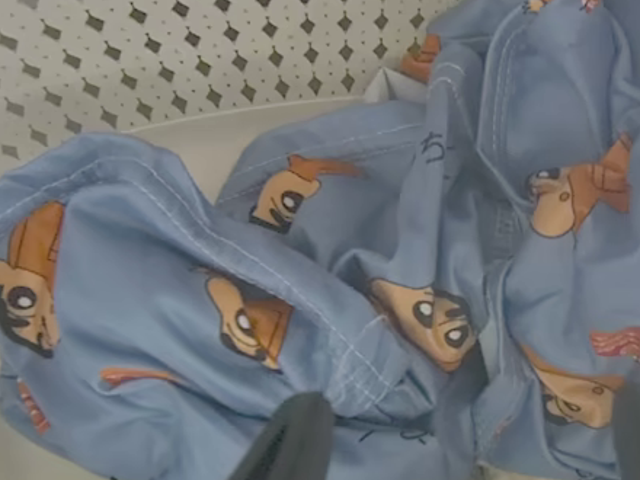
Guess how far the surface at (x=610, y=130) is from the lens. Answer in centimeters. approx. 18.0 cm
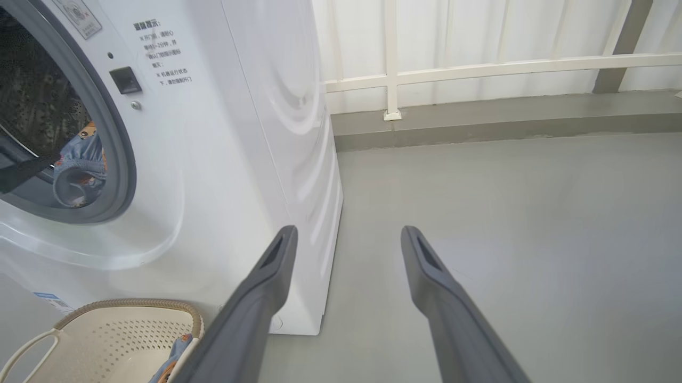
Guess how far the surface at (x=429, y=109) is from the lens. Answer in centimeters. approx. 110.6 cm
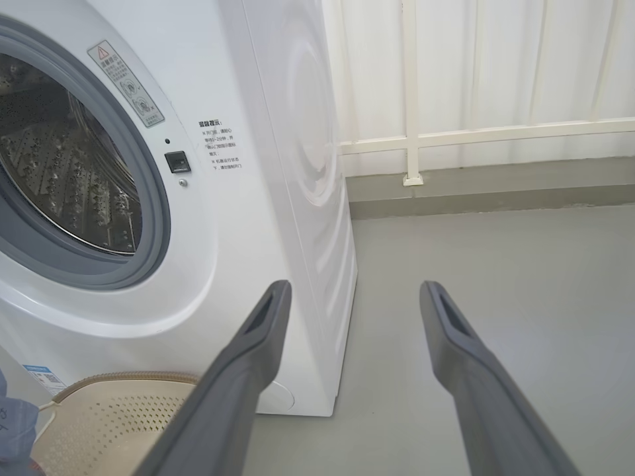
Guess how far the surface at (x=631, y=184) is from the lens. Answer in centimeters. approx. 89.1 cm
